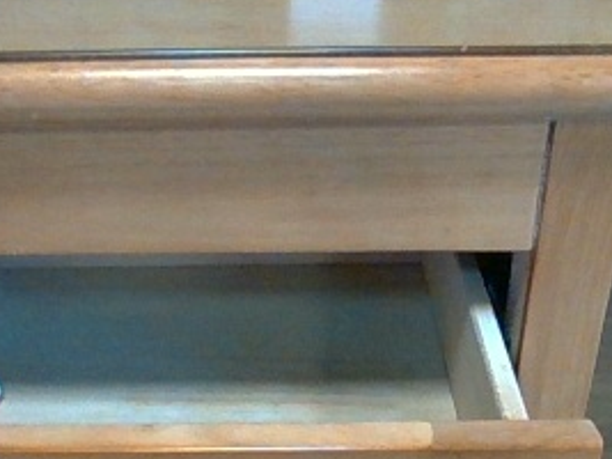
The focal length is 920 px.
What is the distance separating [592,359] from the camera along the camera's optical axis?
0.425m

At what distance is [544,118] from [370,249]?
8.9 cm

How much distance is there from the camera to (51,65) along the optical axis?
346mm

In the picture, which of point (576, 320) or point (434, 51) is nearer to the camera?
point (434, 51)

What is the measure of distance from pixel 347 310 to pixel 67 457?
0.274m

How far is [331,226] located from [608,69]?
12.4cm

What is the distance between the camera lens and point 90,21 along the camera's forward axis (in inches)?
15.24

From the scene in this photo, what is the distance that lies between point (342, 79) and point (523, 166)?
8.4cm

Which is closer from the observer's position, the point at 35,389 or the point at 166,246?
the point at 166,246

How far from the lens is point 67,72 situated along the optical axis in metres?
0.344

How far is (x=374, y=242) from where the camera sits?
0.389 meters

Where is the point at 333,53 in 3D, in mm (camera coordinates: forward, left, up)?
(349, -10, 66)

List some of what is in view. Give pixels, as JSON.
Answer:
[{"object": "open wooden drawer", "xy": [76, 437]}]

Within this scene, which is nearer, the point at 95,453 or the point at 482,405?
the point at 95,453

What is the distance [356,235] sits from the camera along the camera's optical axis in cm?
38.6

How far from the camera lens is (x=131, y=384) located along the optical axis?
1.624ft

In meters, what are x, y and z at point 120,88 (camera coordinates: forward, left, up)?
(0.343, 0.070, 0.053)

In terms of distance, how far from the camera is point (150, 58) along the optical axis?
0.349 m
